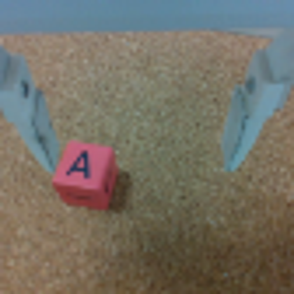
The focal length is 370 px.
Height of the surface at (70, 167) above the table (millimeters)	35
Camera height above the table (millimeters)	254
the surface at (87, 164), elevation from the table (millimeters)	35
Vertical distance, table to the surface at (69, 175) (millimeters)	35
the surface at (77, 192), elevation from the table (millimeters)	25
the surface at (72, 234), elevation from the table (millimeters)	0
